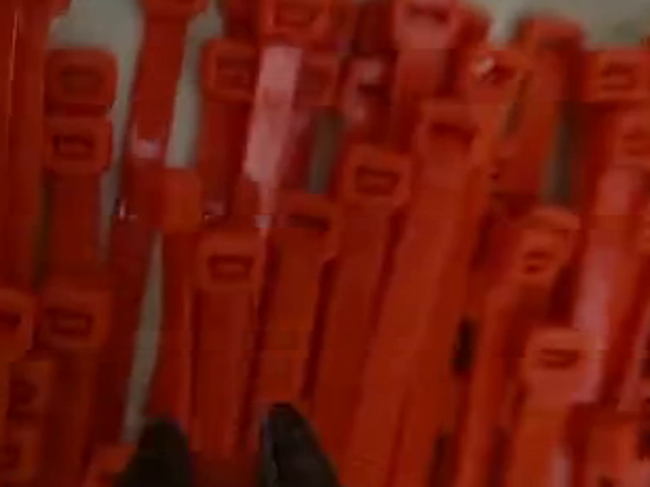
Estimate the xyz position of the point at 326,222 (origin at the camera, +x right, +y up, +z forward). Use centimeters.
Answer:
(0.0, 0.3, 11.4)

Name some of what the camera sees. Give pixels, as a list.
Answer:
- tie heads (226, 254)

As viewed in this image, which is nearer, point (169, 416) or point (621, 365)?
point (169, 416)

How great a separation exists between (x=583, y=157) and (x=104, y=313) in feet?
0.24

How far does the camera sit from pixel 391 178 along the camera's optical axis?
11.3 centimetres

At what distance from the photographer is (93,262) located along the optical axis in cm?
10.7

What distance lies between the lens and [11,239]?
102 millimetres

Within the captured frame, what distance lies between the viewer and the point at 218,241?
0.358 ft

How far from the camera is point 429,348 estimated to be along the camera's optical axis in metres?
0.12

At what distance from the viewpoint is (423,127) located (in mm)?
111

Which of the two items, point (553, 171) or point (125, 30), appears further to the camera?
point (553, 171)

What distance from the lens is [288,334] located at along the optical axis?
0.12 metres

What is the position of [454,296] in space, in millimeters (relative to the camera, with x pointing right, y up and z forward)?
(18, -7, 122)

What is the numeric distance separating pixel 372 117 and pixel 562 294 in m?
0.04

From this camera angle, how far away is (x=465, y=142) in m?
0.11

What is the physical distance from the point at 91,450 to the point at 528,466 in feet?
0.20
